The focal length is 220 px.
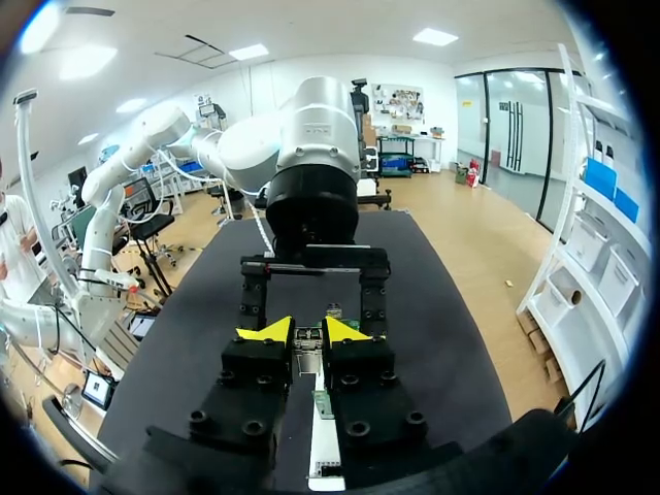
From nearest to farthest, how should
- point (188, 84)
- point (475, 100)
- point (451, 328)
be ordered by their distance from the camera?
point (451, 328) → point (475, 100) → point (188, 84)

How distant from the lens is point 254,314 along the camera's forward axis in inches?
6.78

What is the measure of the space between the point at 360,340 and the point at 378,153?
4.00m

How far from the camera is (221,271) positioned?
0.53 m

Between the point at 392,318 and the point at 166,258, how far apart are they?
99.20 inches

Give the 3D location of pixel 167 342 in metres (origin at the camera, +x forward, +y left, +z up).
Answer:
(0.330, 0.302, -0.209)

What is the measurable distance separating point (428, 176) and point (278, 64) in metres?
3.44

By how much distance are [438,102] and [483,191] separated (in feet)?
6.53

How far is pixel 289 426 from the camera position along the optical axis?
0.21m

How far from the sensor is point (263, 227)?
72.1 cm

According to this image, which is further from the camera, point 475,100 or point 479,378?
point 475,100

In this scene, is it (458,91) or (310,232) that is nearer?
(310,232)

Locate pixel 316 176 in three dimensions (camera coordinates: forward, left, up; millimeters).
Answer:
(159, 0, 48)

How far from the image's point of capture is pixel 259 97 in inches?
128.21

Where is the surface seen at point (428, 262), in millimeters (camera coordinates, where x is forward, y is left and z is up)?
(484, -276, -55)

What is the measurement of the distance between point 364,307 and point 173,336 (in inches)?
15.85

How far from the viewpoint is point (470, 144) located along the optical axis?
330.9 centimetres

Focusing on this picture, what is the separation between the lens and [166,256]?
2.01 metres

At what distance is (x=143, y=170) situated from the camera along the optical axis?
245.1 centimetres

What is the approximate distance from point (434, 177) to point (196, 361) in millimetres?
4206

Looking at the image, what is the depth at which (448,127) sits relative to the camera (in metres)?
3.46

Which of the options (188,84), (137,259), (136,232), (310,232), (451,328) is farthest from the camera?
(188,84)

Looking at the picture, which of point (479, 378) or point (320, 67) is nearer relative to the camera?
point (479, 378)
